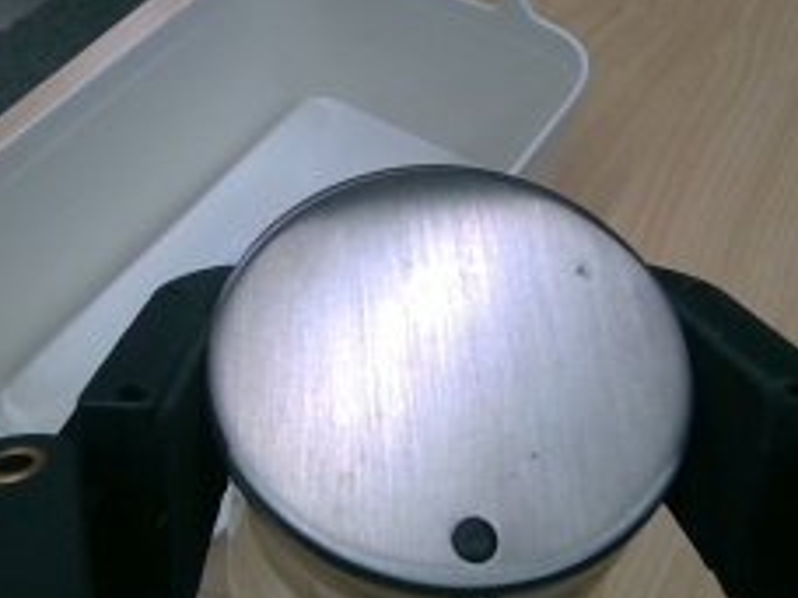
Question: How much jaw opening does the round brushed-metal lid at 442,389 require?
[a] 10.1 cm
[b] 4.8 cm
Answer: b

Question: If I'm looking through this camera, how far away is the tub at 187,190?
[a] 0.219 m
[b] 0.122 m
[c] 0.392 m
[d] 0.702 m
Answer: c

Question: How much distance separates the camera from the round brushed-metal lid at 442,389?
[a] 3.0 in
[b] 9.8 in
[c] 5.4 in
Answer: a

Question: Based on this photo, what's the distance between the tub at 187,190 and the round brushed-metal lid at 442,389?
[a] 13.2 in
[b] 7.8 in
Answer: a

